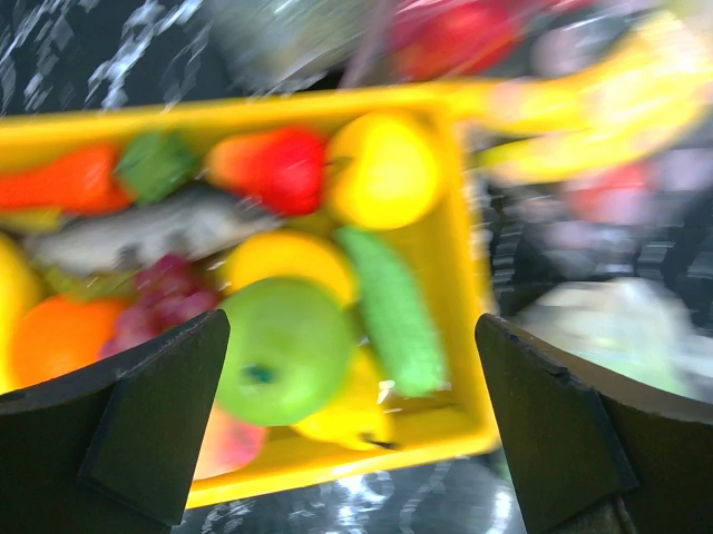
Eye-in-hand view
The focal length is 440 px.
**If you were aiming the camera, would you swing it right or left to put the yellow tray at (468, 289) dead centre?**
right

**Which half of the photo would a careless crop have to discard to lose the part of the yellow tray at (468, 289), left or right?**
right

